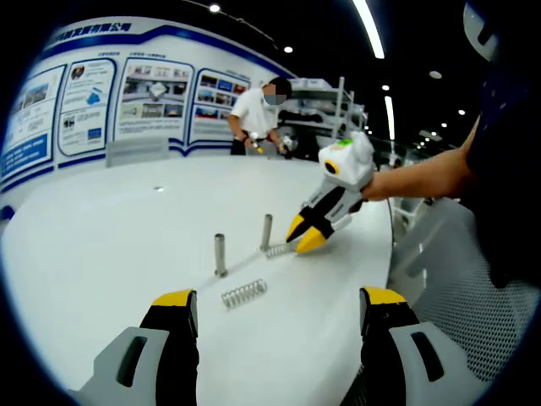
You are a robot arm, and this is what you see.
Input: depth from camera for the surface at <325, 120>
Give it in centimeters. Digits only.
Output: 226.4
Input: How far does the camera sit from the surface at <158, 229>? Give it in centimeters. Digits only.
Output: 27.5
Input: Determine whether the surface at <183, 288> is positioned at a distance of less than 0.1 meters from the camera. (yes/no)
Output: No
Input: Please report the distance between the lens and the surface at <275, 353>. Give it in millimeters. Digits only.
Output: 126
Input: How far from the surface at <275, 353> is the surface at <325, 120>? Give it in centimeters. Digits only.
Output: 264.3
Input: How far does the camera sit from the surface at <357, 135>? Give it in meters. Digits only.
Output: 0.220
